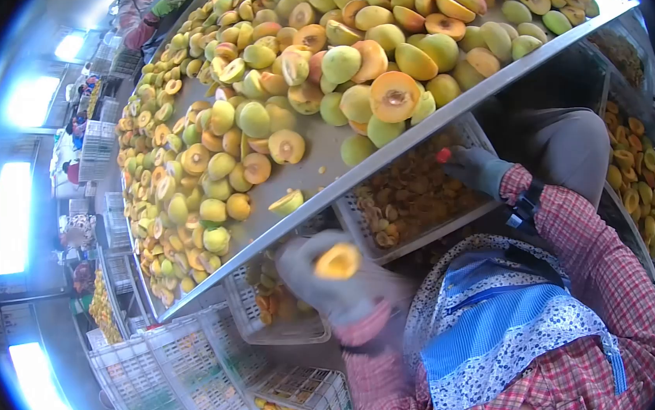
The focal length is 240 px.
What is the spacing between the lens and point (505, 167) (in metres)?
0.28

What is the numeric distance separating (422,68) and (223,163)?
377mm

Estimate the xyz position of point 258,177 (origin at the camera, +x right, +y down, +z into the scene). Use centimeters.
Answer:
(-12.7, -5.1, 42.9)

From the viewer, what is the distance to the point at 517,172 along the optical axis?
0.27 m

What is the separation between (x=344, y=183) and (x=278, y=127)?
0.15 m

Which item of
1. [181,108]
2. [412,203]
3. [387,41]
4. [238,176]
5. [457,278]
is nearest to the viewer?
[387,41]

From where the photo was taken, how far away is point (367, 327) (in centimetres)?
28.9

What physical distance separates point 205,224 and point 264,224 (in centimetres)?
13.1

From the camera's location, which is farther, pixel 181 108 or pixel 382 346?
pixel 181 108

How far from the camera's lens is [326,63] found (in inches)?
11.78

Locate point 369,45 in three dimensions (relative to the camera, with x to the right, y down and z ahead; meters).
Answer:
(0.055, -0.224, 0.278)

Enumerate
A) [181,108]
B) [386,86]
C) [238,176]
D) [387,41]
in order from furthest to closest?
[181,108] → [238,176] → [387,41] → [386,86]

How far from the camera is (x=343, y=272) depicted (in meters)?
0.30

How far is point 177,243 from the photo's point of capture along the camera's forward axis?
1.765ft

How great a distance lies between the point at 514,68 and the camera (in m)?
0.21

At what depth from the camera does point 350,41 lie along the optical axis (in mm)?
319

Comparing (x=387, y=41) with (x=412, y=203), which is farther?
(x=412, y=203)

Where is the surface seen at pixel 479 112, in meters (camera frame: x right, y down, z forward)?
(0.375, -0.235, 0.482)

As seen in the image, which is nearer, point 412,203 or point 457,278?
point 457,278

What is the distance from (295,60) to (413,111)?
0.19m

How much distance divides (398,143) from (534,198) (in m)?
0.22

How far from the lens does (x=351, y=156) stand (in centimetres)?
35.4

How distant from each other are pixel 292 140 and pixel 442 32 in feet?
0.98
